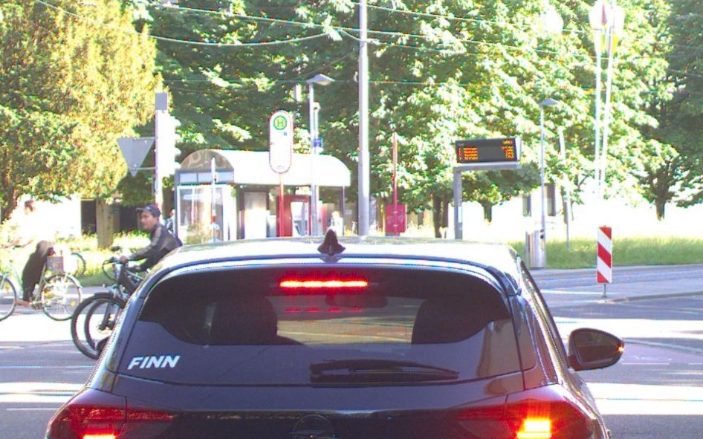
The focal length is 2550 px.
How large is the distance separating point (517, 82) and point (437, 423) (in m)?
70.4

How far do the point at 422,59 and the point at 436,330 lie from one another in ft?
227

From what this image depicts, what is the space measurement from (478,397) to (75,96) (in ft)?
189

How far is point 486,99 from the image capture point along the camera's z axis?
77402 mm

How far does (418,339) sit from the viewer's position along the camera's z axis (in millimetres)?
7296

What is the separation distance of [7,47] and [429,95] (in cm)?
1682

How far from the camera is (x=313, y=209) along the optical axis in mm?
63654

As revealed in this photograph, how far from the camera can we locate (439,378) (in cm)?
703

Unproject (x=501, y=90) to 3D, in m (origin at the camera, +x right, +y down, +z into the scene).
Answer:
(4.67, -3.98, 79.28)

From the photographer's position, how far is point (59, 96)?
63.9m

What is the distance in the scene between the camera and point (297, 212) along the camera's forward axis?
63575 mm

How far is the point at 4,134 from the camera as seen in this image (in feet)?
182

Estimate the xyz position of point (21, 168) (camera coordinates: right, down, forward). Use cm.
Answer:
(-838, -128, 6523)

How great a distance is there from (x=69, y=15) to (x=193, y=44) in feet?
40.6

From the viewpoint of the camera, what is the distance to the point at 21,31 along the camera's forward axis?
64625mm

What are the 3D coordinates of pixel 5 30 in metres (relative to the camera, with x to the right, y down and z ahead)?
(-8.38, -4.54, 62.40)

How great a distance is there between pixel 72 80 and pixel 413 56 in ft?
51.5

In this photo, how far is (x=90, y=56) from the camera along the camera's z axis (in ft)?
207
